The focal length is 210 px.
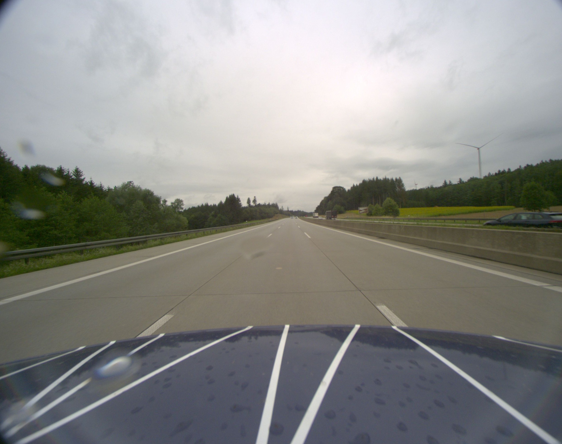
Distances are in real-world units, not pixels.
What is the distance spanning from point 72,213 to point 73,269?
27.3 metres

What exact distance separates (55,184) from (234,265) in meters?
70.1

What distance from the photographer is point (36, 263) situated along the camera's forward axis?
8426 millimetres

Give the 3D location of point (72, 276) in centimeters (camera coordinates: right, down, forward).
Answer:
(-693, 181, 721)

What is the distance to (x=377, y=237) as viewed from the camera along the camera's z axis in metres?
15.2

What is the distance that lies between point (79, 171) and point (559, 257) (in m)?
85.5

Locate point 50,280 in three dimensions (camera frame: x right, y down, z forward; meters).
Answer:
(-7.23, 1.83, 6.83)

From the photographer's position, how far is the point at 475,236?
23.3 ft

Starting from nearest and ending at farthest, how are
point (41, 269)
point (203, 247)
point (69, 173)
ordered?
point (41, 269) < point (203, 247) < point (69, 173)

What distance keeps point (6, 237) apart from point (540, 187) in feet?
286

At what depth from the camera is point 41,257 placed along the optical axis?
27.0 feet

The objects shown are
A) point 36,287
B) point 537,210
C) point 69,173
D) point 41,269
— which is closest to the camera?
point 36,287

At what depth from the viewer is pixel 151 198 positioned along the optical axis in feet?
150

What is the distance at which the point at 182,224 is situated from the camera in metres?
51.4

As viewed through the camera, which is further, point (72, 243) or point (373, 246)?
point (72, 243)

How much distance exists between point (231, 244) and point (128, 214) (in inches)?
1506

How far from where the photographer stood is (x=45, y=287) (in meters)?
6.02

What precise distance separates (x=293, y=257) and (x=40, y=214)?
30126 mm

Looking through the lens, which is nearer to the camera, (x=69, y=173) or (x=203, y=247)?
(x=203, y=247)

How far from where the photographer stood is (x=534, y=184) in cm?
4590

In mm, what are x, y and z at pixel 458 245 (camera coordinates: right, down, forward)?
(6872, 909, 7821)

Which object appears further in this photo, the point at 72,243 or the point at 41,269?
the point at 72,243

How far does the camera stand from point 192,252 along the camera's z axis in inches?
445
